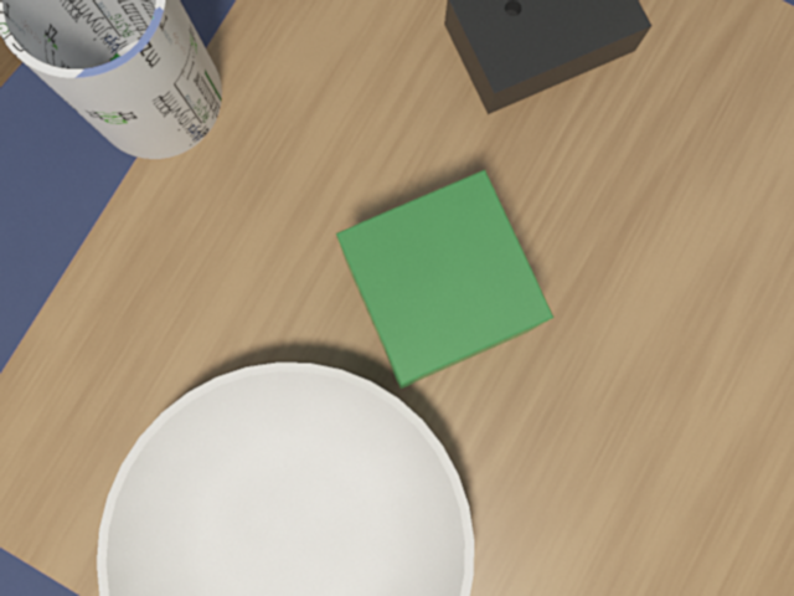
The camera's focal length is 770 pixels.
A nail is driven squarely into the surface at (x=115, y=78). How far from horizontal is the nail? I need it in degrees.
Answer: 0 degrees
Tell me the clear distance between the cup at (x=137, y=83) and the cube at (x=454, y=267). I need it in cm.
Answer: 7.8 centimeters
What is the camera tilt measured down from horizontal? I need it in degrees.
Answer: 82 degrees
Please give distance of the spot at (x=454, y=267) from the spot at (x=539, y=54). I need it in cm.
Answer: 10.0 centimeters
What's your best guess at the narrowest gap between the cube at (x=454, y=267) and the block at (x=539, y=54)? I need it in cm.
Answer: 4.0 centimeters
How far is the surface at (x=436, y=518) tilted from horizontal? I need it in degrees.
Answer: 46 degrees
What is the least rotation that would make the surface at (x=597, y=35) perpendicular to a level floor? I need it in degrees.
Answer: 90 degrees
